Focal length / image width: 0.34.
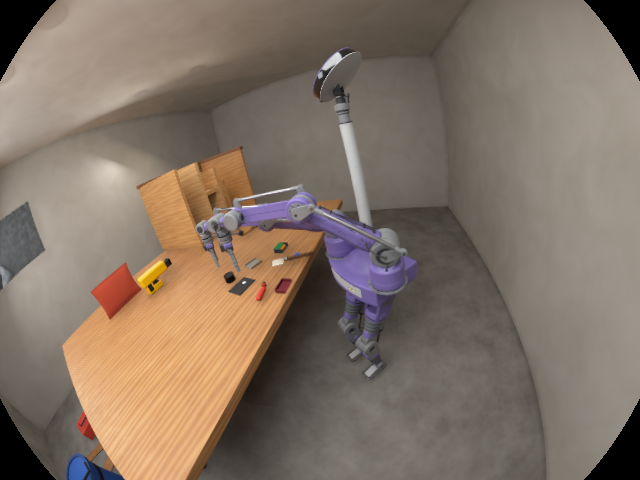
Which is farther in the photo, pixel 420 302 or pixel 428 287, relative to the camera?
pixel 428 287

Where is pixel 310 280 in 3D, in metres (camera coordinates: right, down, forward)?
(-0.109, 0.464, 2.433)

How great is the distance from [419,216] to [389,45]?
2.786 metres

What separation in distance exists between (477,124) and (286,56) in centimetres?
255.6

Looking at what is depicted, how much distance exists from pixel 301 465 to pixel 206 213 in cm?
233.5

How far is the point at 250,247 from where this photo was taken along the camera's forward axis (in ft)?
5.476

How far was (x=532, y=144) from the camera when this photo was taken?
33.76 inches

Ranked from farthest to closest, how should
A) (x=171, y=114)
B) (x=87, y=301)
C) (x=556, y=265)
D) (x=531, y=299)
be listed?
(x=171, y=114)
(x=87, y=301)
(x=531, y=299)
(x=556, y=265)

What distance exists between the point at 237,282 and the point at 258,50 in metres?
2.572

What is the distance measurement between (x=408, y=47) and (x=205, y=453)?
168.84 inches

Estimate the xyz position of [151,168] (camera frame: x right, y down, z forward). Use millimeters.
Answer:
(-2755, -1169, 2624)

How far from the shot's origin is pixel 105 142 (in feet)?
5.701

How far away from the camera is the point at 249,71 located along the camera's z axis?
236.6 centimetres

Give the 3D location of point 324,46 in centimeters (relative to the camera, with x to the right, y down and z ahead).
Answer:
(5.9, -254.3, 202.0)

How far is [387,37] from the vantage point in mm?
1793

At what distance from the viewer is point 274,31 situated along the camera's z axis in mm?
1419

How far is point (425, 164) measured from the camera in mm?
3284

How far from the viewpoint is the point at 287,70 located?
2.737 metres

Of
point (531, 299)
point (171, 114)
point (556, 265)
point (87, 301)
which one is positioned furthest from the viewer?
point (171, 114)

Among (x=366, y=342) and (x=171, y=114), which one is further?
(x=171, y=114)

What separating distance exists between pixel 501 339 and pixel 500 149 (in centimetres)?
163.0

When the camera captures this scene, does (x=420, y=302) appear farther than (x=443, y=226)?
No

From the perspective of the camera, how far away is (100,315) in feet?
3.549
